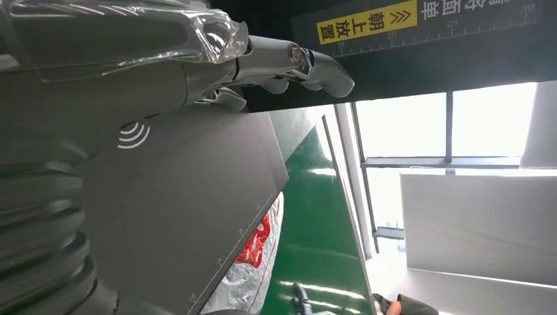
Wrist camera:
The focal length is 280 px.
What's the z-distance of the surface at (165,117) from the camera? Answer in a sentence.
Seen from the camera, the surface at (165,117) lies at a depth of 252 millimeters.

